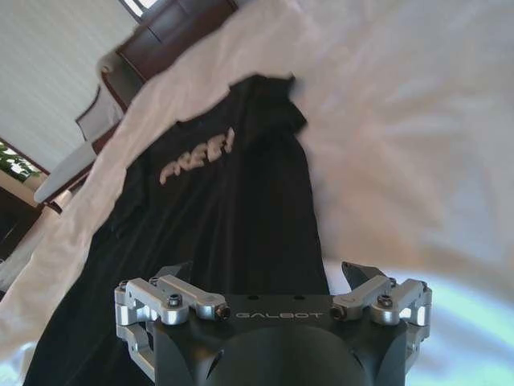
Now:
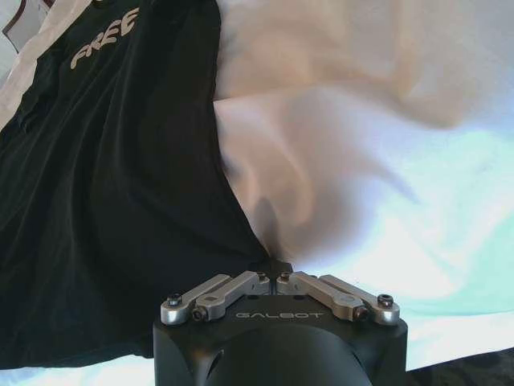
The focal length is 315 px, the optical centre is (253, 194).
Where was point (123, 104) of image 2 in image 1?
[233, 244]
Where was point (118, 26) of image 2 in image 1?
[205, 151]
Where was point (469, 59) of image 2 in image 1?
out of view
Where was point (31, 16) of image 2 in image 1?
[101, 110]
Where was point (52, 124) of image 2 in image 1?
[146, 237]
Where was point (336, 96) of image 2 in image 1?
[449, 277]
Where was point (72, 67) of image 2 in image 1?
[162, 182]
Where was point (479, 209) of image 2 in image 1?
out of view
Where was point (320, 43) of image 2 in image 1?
[420, 216]
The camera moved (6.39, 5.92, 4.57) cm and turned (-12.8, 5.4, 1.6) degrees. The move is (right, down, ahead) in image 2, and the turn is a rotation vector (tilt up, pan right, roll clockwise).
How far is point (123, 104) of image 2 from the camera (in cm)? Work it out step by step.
In image 1: (233, 244)
Lens distortion: small
Without the rotation = (233, 244) rotated by (12.8, -5.4, -1.6) degrees = (204, 174)
Disparity in x = 204 - 123 = 81 px
Pixels from centre = 204 - 253 = -49 px
Depth = (focal length * move right - pixels from centre * move ahead) / disparity = (315 * 6.39 - (-49) * 4.57) / 81 = (2012.85 - (-223.93)) / 81 = 2236.78 / 81 = 27.6 cm
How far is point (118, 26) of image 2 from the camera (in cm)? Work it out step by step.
In image 1: (205, 151)
Lens distortion: small
Without the rotation = (205, 151) rotated by (12.8, -5.4, -1.6) degrees = (168, 76)
Disparity in x = 168 - 118 = 50 px
Pixels from centre = 168 - 253 = -85 px
Depth = (focal length * move right - pixels from centre * move ahead) / disparity = (315 * 6.39 - (-85) * 4.57) / 50 = (2012.85 - (-388.45)) / 50 = 2401.3 / 50 = 48.0 cm
